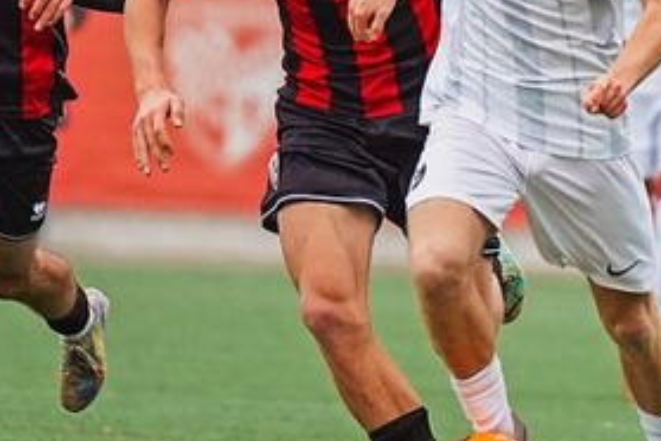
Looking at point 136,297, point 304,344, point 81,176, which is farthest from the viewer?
point 81,176

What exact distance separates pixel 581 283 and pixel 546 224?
28.4 meters

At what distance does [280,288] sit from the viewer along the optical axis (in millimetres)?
40044

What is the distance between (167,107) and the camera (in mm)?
14183

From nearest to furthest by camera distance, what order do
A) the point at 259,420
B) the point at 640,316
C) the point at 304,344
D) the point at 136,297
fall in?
the point at 640,316 → the point at 259,420 → the point at 304,344 → the point at 136,297

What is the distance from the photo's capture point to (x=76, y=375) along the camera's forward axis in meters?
19.6

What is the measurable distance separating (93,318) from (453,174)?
216 inches

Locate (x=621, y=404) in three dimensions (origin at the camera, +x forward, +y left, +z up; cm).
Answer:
(2448, -114, -72)

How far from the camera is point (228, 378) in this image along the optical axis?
25919mm

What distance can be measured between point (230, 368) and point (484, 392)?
12.5m

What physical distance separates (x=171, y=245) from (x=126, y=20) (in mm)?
31418

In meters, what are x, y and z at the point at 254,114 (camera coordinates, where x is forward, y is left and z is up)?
(45.77, 0.56, 0.77)

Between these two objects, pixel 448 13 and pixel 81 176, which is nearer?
pixel 448 13

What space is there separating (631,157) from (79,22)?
91.7 ft

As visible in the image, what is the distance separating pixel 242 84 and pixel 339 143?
3019cm

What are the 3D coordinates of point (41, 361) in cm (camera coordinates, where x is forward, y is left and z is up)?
(2679, 124, -60)

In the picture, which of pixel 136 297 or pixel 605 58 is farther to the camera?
pixel 136 297

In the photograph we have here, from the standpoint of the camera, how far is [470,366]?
47.5 ft

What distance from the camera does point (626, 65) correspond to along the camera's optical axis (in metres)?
13.5

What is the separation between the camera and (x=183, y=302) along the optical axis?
119 feet

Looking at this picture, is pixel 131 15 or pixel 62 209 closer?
pixel 131 15

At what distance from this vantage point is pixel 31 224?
713 inches

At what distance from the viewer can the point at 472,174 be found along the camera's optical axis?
46.9 ft
